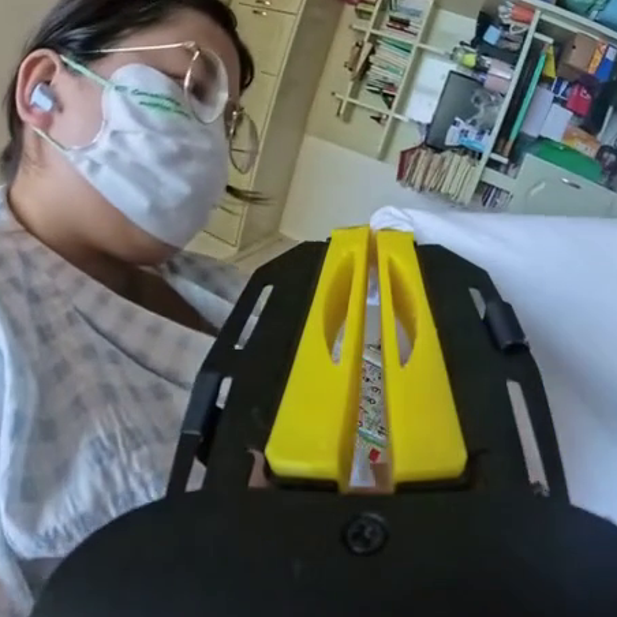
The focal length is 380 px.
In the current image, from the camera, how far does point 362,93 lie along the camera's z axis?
7.024 feet

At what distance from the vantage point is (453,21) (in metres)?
1.704

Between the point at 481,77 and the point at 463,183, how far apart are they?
0.609m

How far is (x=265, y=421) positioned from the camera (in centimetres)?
7.2

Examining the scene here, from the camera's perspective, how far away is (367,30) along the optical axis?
1914mm

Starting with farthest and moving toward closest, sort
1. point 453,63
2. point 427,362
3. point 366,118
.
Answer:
1. point 366,118
2. point 453,63
3. point 427,362

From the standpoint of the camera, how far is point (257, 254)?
8.919 ft

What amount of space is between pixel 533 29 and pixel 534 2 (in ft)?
0.462

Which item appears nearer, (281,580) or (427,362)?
(281,580)

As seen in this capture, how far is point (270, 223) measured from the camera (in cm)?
280.2

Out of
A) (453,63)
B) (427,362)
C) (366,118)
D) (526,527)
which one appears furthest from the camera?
(366,118)

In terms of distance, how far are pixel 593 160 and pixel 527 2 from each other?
87.9cm

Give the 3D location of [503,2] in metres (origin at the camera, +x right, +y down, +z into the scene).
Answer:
(0.917, -1.486, 1.320)

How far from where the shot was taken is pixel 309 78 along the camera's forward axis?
2.168m

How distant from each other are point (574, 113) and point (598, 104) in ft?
0.483

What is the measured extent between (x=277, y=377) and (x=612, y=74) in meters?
2.003

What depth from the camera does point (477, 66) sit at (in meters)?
1.638

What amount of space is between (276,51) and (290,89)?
0.258 m

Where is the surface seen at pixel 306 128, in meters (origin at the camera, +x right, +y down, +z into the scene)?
(-0.042, -1.228, 2.476)

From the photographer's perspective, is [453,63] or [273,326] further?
[453,63]

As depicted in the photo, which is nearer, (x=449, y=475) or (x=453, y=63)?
(x=449, y=475)

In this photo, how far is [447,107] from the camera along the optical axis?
6.102 ft

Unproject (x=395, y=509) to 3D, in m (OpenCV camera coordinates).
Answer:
(0.012, 0.030, 0.052)
